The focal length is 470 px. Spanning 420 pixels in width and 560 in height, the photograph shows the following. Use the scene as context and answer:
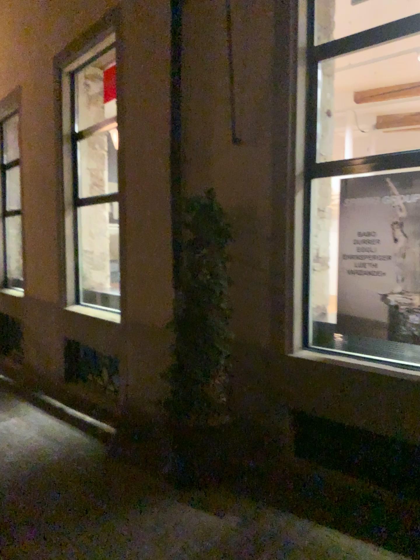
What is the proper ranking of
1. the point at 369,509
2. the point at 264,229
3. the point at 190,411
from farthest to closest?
the point at 264,229
the point at 190,411
the point at 369,509

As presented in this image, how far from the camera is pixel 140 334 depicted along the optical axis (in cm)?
468

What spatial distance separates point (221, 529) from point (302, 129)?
8.98ft

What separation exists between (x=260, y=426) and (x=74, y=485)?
57.1 inches

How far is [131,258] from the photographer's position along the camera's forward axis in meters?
4.73

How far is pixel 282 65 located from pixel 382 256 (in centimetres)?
156

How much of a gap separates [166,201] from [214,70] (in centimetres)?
120

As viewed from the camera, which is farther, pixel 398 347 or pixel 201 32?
pixel 201 32

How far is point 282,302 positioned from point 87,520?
198 cm

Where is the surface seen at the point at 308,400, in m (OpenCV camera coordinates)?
(0.72, 0.91, 3.39)

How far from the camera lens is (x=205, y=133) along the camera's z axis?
13.0ft

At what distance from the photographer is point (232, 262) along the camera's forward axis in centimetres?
366

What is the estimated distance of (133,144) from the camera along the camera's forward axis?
4.64 m

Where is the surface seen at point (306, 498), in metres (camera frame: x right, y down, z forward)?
(0.65, 1.50, 3.13)

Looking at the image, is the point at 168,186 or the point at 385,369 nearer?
the point at 385,369

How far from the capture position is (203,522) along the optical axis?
291 centimetres

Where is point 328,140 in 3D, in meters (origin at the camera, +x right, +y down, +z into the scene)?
(1.02, -1.15, 4.05)

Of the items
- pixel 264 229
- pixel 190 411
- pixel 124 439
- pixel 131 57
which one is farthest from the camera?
pixel 131 57

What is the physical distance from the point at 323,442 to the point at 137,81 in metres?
3.62

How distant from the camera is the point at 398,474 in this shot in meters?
3.15

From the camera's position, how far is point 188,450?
11.2ft

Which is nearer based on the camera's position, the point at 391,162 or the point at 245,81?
the point at 391,162

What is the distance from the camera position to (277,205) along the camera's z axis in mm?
3492
